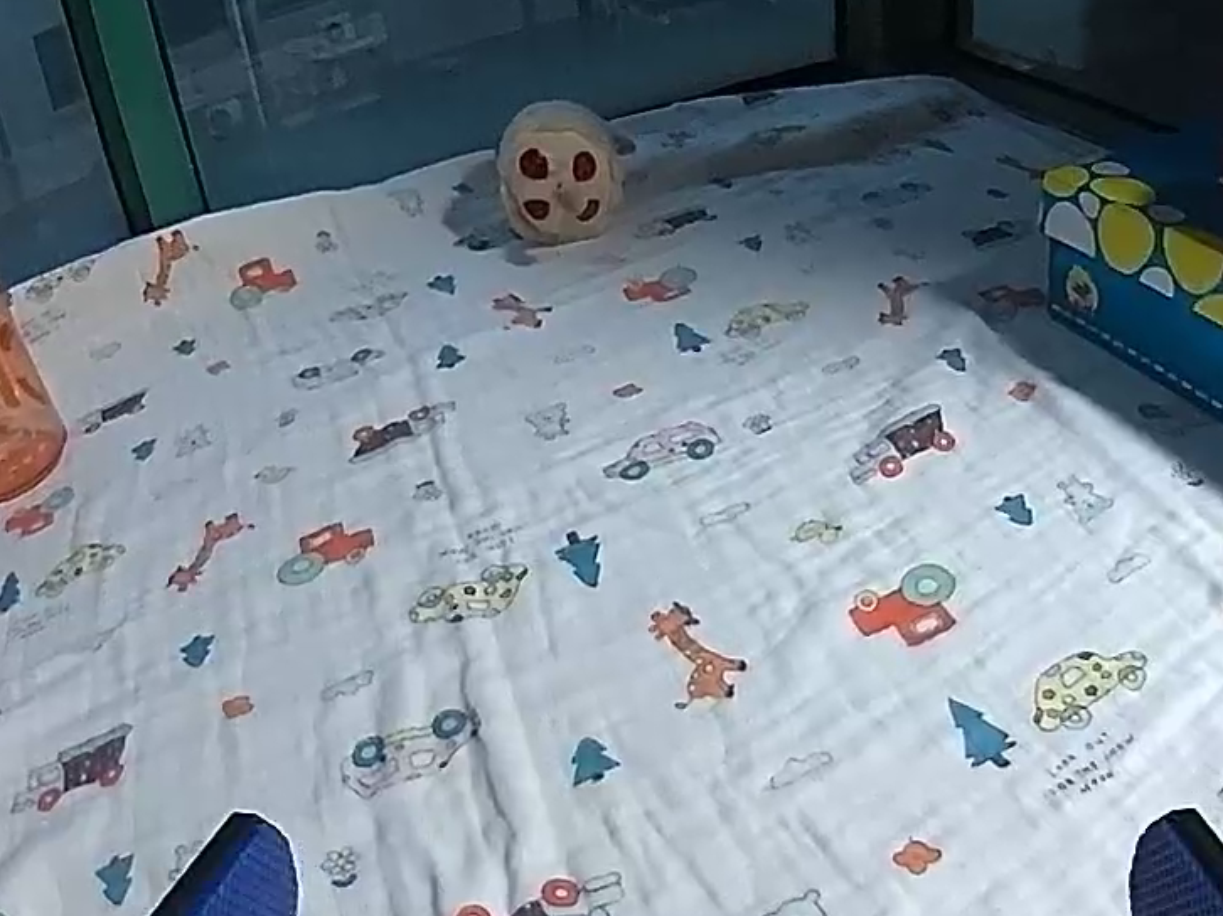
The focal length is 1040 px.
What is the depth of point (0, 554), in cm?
44.8
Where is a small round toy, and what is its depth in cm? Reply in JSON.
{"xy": [561, 164], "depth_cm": 59.4}
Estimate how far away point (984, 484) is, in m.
0.42
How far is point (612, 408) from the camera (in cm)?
49.1
